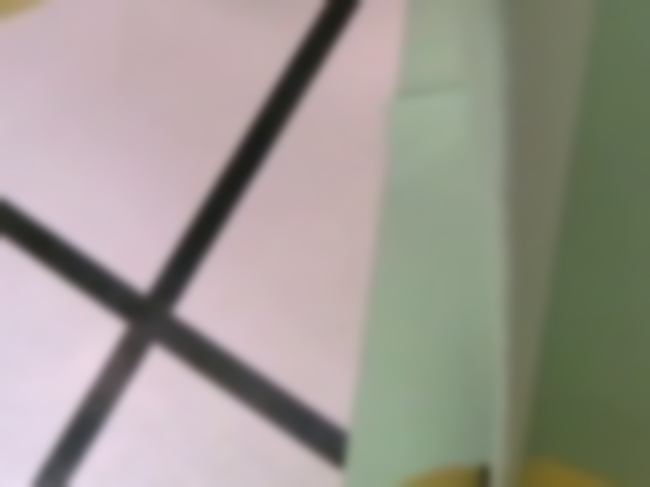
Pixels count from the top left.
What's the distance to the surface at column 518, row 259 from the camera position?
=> Around 109 millimeters.
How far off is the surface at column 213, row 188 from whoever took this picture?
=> Around 124 millimeters.
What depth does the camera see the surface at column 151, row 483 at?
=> Around 122 millimeters.
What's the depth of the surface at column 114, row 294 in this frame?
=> Around 126 millimeters.
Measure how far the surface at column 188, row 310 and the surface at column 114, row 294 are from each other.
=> Around 10 millimeters.
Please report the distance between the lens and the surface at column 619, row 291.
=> Around 107 millimeters.
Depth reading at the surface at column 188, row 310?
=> Around 123 millimeters.
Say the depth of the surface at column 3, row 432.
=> Around 129 millimeters.
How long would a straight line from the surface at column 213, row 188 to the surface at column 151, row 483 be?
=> Around 36 millimeters.
